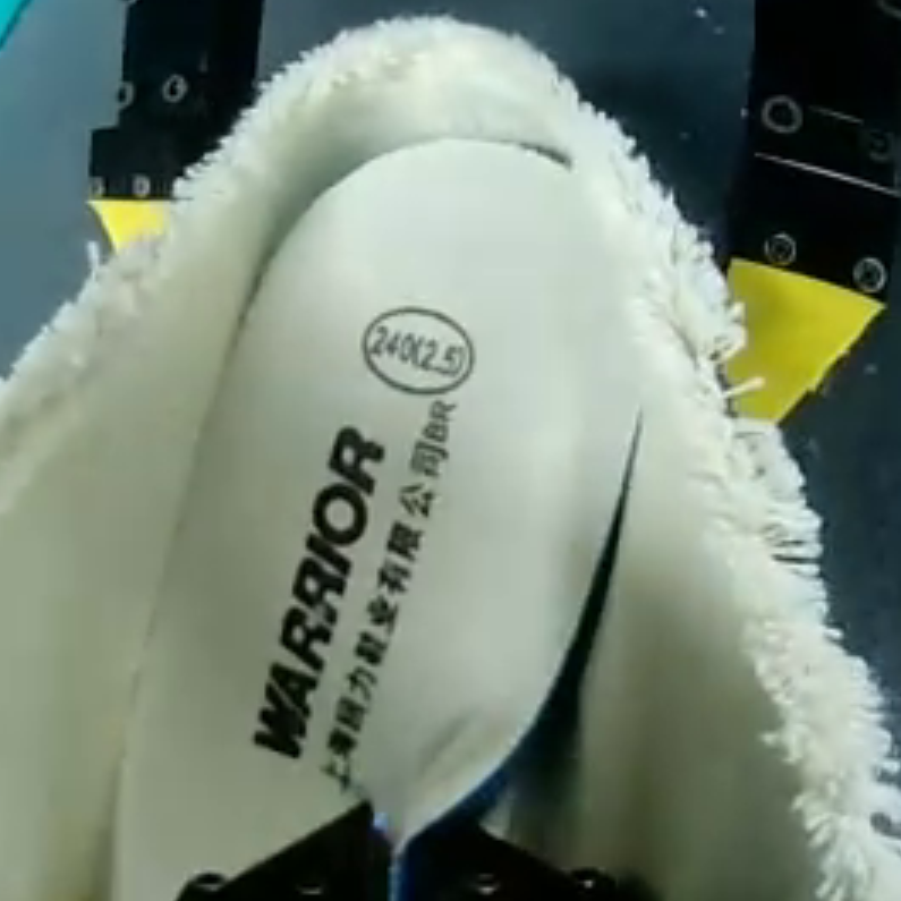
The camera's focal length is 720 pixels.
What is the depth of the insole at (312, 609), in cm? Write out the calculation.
Actual size ≈ 5.7 cm
Opposite edges: (169, 571), (556, 676)
Size in the image = sqrt((556 - 169)^2 + (676 - 571)^2) = 401 px
Distance = focal length * actual size / size in the image = 720 * 5.7 / 401 = 10.2 cm
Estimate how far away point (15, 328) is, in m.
0.168
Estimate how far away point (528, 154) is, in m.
0.091
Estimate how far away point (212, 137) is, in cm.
9.3
